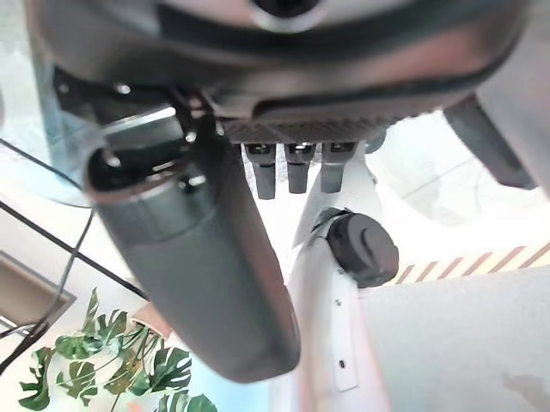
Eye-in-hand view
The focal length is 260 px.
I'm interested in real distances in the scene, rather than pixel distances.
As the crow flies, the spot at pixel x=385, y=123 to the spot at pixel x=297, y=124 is 2.3 centimetres.
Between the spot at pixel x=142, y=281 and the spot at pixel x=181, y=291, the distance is 1.0 centimetres.
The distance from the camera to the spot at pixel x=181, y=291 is 6.3 centimetres.
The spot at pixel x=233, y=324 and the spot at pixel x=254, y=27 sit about 6.6 centimetres from each other.
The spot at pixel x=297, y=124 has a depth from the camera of 6.8 centimetres.
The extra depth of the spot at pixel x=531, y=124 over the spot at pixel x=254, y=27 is 4.2 centimetres.
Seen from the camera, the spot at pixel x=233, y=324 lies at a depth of 6.9 centimetres.
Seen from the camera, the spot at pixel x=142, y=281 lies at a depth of 6.2 centimetres.
